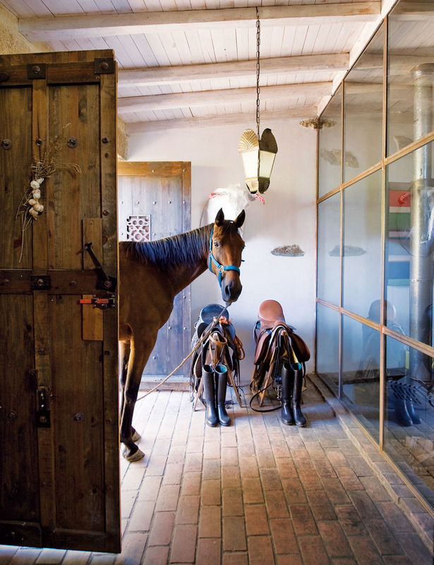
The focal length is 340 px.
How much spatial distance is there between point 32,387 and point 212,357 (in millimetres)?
1800

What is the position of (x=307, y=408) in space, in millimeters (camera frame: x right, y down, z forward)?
(908, 1267, 3379)

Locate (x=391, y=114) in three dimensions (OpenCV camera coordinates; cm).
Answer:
(124, -119, 239)

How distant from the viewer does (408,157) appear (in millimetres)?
2168

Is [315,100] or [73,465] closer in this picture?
[73,465]

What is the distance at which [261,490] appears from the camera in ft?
7.10

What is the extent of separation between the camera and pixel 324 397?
3.54 metres

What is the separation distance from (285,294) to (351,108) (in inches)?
84.4

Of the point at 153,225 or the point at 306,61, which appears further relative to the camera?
the point at 153,225

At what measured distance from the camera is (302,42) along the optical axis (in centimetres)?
287

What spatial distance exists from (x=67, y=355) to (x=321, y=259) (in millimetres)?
3294

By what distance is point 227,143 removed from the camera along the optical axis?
13.7 feet

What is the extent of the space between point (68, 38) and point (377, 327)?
3102mm

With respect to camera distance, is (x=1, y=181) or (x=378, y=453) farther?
(x=378, y=453)

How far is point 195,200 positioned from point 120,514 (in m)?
3.38

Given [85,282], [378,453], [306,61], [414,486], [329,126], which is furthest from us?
[329,126]

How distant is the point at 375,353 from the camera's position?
2.72 meters

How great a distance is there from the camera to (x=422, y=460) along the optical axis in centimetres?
209

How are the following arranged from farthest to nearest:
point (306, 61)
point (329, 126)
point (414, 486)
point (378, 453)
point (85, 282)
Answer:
point (329, 126), point (306, 61), point (378, 453), point (414, 486), point (85, 282)

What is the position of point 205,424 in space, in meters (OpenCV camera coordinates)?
(-0.11, 1.30, 3.08)

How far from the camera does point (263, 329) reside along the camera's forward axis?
3506mm

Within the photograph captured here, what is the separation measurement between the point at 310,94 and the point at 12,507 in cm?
423

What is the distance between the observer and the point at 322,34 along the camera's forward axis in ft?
9.10
